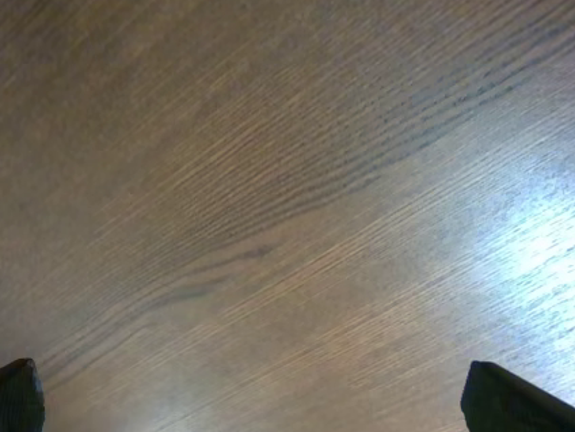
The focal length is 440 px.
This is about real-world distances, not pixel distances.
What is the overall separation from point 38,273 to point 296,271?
0.562ft

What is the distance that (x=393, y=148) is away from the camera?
0.821 ft

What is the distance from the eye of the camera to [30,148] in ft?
0.83

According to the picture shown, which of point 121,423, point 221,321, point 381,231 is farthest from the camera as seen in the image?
point 121,423

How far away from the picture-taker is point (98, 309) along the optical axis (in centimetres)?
28.9

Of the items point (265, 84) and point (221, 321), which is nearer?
point (265, 84)

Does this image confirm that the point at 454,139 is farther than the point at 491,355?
No

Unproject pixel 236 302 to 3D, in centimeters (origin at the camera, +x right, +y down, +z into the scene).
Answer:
(-3.4, 5.6, 28.5)

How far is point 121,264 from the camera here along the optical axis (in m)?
0.28

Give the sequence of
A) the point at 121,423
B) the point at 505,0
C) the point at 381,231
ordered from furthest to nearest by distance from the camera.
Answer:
the point at 121,423
the point at 381,231
the point at 505,0

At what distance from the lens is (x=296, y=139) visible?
24.9cm

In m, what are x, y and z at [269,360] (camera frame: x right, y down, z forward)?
(-0.013, 0.099, 0.300)

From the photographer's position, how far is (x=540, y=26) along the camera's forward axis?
0.750 feet

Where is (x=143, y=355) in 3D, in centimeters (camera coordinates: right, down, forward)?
(-10.2, 9.8, 30.2)

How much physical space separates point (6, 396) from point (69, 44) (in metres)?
0.21

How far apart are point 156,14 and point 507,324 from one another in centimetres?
27.8

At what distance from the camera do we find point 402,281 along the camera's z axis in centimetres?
27.8

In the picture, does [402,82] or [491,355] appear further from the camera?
[491,355]

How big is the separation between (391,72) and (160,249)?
170 millimetres

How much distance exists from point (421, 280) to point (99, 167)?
20.7cm

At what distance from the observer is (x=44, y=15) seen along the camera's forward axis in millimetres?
228

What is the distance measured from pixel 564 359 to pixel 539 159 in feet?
0.45

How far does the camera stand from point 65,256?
276mm
